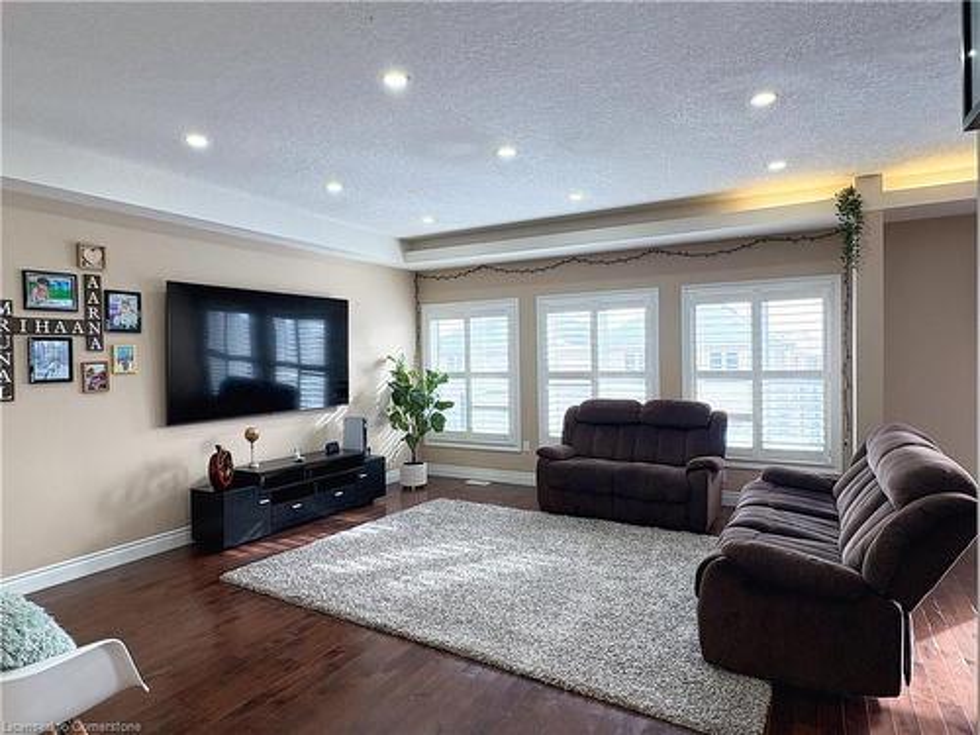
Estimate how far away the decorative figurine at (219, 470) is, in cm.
448.0
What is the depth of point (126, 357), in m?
4.234
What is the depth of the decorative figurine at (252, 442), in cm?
493.8
